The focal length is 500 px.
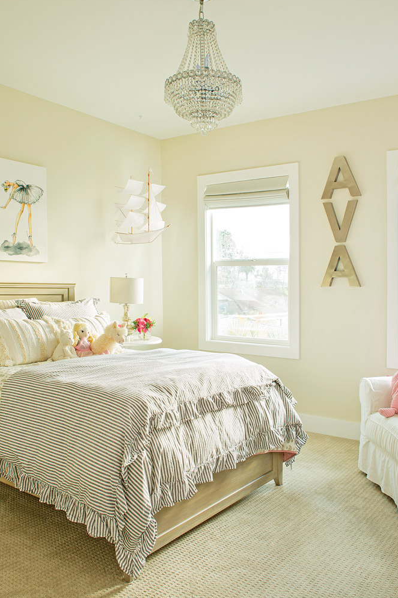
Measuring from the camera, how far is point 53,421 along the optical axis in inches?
88.6

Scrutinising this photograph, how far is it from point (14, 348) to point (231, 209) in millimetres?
2597

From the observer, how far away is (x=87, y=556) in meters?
2.24

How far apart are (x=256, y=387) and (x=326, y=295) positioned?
1694mm

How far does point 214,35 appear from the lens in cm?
275

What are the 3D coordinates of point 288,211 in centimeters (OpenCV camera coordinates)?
(79, -78, 447)

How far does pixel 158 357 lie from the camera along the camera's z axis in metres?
3.07

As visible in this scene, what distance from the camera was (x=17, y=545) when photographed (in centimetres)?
233

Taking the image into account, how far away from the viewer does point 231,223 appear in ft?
15.8

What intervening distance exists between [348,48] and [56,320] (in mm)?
2542

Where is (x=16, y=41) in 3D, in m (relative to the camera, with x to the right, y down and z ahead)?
(-1.13, -1.58, 3.04)

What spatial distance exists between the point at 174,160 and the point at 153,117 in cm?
68

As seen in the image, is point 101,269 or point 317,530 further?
point 101,269

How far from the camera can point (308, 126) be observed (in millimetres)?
4251

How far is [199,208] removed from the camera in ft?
16.0

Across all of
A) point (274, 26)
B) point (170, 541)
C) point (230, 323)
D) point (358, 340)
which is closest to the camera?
point (170, 541)

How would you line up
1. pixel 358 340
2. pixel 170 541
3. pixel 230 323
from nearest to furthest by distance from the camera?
pixel 170 541 < pixel 358 340 < pixel 230 323

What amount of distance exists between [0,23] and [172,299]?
2.92m

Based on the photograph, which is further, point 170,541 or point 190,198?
point 190,198

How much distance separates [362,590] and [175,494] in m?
0.84

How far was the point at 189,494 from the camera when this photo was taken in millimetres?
2219

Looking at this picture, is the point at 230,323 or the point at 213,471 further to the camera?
the point at 230,323

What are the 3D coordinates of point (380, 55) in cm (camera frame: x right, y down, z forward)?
(117, -157, 325)
